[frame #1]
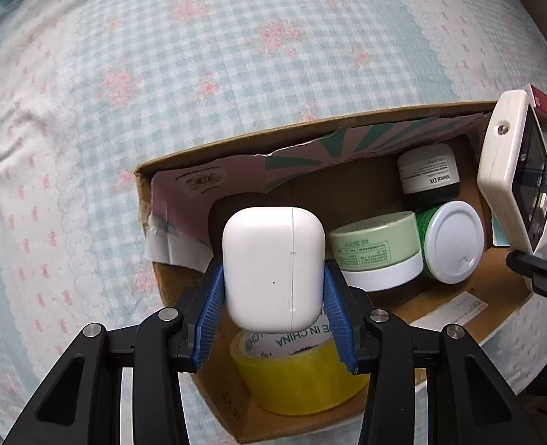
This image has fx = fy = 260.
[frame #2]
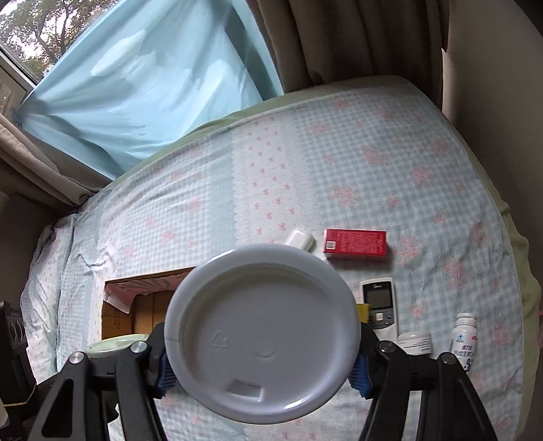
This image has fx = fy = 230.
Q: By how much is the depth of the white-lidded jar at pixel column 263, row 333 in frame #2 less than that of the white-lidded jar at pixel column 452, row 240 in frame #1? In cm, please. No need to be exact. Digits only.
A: 11
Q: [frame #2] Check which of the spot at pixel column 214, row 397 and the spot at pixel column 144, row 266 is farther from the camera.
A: spot at pixel column 144, row 266
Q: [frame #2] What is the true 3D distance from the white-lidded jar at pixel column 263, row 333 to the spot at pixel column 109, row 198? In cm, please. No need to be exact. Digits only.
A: 104
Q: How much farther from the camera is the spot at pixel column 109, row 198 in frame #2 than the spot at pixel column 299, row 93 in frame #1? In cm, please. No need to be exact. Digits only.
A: 61
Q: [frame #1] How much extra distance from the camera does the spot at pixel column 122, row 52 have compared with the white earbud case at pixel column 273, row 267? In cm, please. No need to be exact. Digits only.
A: 9
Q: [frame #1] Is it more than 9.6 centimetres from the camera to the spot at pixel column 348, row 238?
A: Yes.
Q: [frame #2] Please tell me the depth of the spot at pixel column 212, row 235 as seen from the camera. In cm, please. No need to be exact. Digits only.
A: 54
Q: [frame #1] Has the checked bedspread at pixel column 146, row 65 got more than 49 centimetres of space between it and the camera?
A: No.
